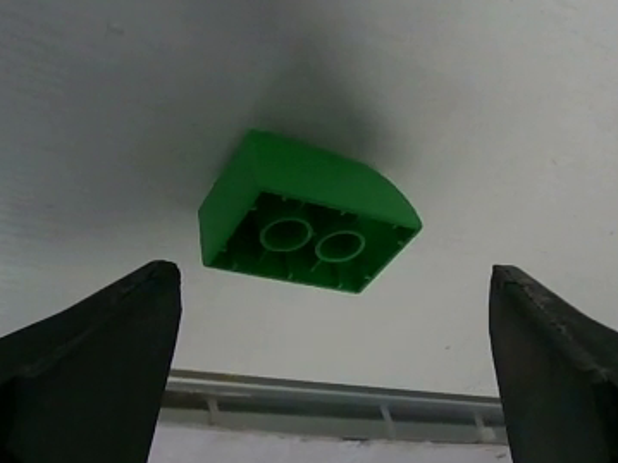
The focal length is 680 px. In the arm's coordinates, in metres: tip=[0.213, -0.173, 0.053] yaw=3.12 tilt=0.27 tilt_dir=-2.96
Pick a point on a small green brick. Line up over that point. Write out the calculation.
Small green brick: at (293, 212)
Spot straight below the gripper: (309, 206)
Error right in the picture ~ -0.004 m
Error up in the picture ~ 0.000 m
Picture right, in the arm's axes = (cos(yaw), sin(yaw)) = (cos(3.12), sin(3.12)) = (-1.000, 0.022)
Picture up, in the arm's axes = (-sin(yaw), cos(yaw)) = (-0.022, -1.000)
Move = error right * picture right + error up * picture up = -0.004 * (-1.000, 0.022) + 0.000 * (-0.022, -1.000) = (0.004, 0.000) m
New position = tip + move = (0.213, -0.173) + (0.004, 0.000) = (0.217, -0.173) m
Length of the move = sqrt(0.004**2 + 0.000**2) = 0.004 m
Lined up to begin with (within 0.02 m)? 0.004 < 0.02, so yes
